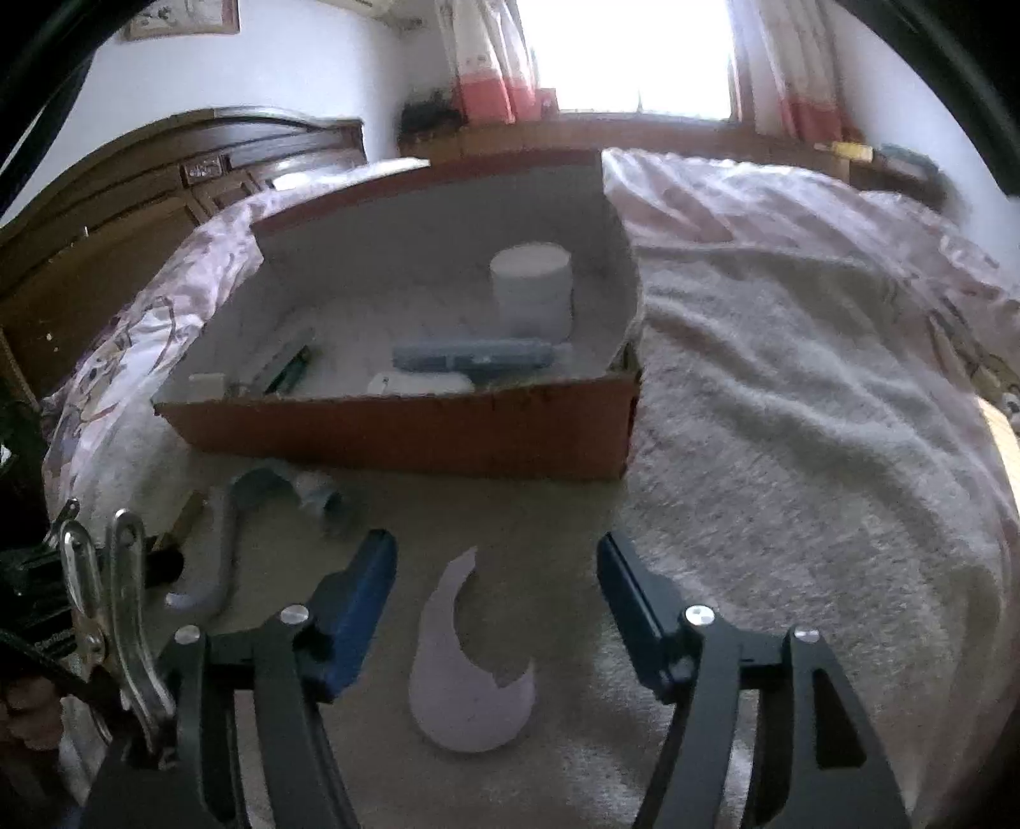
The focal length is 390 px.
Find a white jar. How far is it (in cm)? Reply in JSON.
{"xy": [533, 277], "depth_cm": 16.9}
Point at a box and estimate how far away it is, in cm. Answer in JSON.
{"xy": [370, 266], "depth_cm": 27.0}
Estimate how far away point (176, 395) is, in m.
0.200
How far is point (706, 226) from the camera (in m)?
0.278
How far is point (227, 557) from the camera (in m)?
0.151
